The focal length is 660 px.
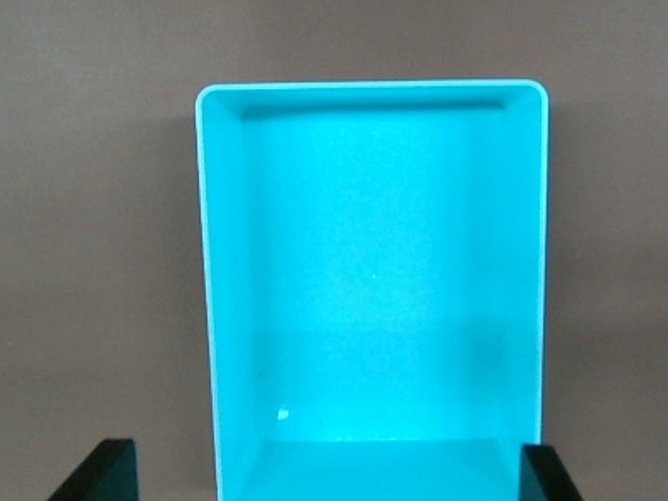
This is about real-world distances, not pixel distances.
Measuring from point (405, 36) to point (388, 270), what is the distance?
19.2 centimetres

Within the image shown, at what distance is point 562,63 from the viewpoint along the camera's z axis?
1.672 feet

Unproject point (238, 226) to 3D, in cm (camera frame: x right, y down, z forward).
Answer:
(-7.4, -1.9, 51.8)

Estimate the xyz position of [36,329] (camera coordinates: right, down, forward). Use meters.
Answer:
(-0.256, 0.068, 0.583)

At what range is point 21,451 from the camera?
0.603 meters

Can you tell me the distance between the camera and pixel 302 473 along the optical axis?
0.530m

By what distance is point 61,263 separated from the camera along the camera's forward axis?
571 millimetres

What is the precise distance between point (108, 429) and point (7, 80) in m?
0.310

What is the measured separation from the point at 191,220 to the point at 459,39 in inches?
10.50

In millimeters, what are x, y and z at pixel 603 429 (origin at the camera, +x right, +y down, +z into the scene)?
(234, 156, 559)

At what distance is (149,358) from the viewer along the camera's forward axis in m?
0.579

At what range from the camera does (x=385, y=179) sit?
53.3cm

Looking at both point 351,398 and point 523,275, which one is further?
point 351,398

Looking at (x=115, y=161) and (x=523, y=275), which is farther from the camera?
(x=115, y=161)

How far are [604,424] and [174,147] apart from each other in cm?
43.6

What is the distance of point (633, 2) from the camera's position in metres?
0.497

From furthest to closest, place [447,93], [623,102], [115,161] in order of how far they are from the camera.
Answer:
[115,161] → [623,102] → [447,93]

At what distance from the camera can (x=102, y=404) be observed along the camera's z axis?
1.936ft

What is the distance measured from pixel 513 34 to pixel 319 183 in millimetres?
197

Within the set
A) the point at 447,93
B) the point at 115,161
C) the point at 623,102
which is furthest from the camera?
the point at 115,161

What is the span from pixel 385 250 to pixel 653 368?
253 mm

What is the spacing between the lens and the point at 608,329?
54.4 centimetres
